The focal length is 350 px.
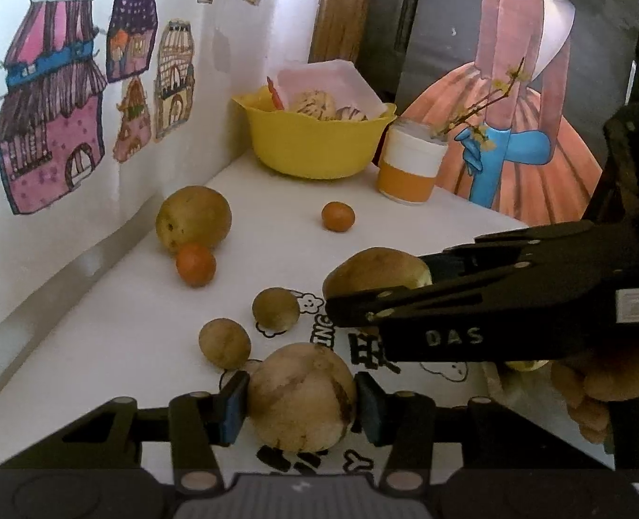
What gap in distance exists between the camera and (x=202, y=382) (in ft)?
0.551

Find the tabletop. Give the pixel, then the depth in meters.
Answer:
(119, 344), 0.174 meters

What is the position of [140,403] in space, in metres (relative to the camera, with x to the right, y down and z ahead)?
(-0.089, 0.070, 0.147)

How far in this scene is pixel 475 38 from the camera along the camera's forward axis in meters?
0.603

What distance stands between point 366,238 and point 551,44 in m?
0.731

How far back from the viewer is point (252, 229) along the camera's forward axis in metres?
0.316

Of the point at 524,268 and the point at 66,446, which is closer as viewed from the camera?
the point at 66,446

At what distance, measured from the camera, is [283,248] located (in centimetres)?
29.9

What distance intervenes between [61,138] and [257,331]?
163 mm

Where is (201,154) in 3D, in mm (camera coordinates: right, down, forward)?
(-127, -118, 356)

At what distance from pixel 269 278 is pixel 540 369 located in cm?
22.8

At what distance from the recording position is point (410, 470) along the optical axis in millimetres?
58

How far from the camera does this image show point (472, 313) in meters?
0.104

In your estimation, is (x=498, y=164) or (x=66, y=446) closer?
(x=66, y=446)

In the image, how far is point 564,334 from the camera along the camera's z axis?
87 mm

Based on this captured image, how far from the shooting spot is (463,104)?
2.257 ft

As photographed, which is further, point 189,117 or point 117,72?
point 189,117

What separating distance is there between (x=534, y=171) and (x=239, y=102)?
0.711 meters
